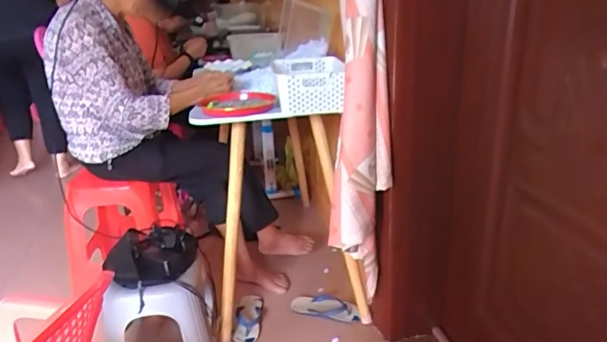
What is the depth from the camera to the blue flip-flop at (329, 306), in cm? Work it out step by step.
Edge pixels: (292, 300), (359, 314)
Real size across the view ≈ 23.8 cm
Apparent size = √((359 - 292)² + (314 - 300)²) = 68 px
Focal length ≈ 470 px
Distance = focal length · real size / apparent size = 470 · 23.8 / 68 = 164.5 cm
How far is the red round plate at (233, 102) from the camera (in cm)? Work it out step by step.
Edge pixels: (199, 103), (275, 103)
Real size across the view ≈ 22.2 cm
Apparent size = 275 - 199 = 76 px
Distance = focal length · real size / apparent size = 470 · 22.2 / 76 = 137.3 cm
